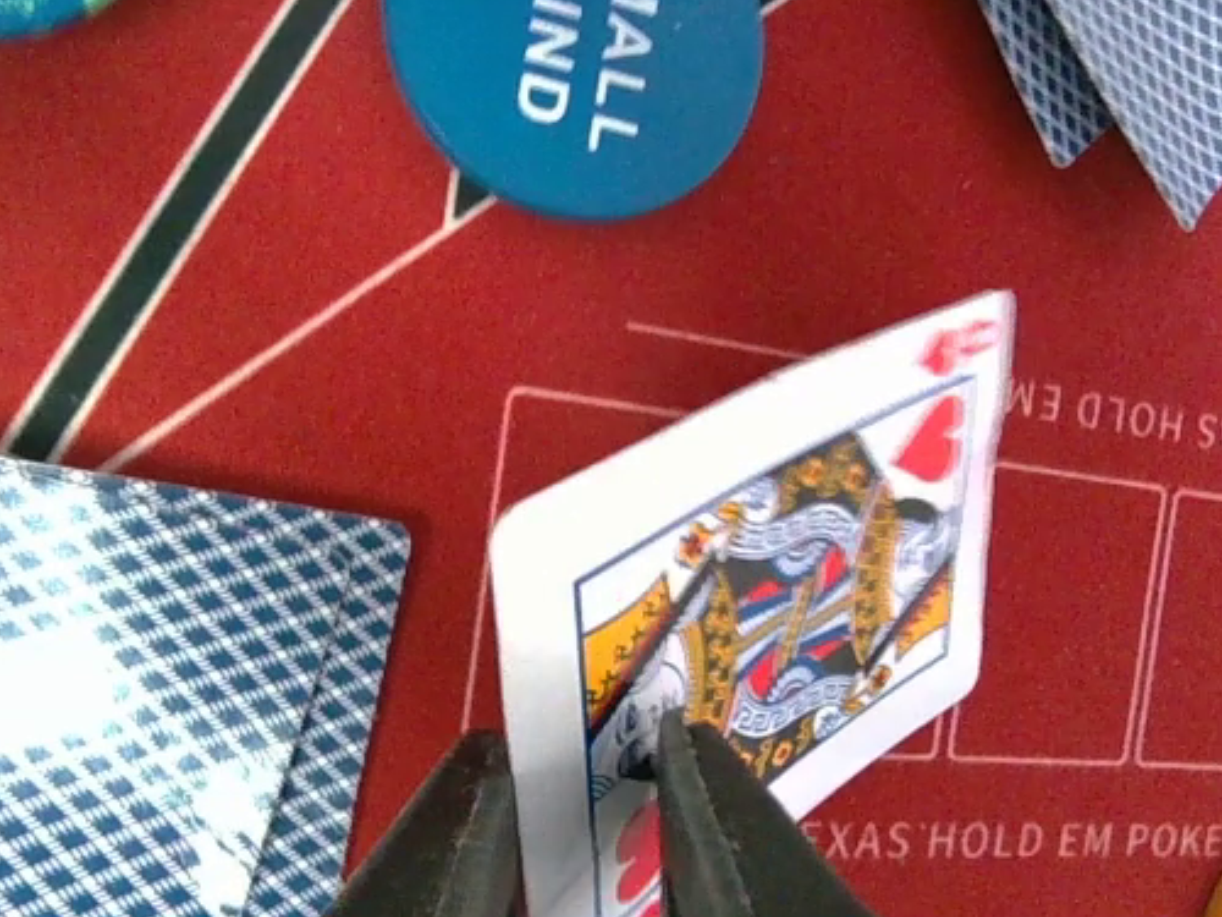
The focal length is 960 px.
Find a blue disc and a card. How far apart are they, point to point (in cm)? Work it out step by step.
Blue disc: pixel (573, 3), depth ≈ 11.6 cm
Card: pixel (763, 573), depth ≈ 12.0 cm
Offset in the image plane ≈ 7.4 cm
Depth offset = 12.0 - 11.6 = 0.4 cm
Distance = sqrt(offset in the image plane^2 + depth offset^2) = sqrt(7.4^2 + 0.4^2) = 7.4 cm
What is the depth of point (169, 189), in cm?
10.7
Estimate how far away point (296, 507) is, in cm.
10.9
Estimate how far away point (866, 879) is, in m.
0.063
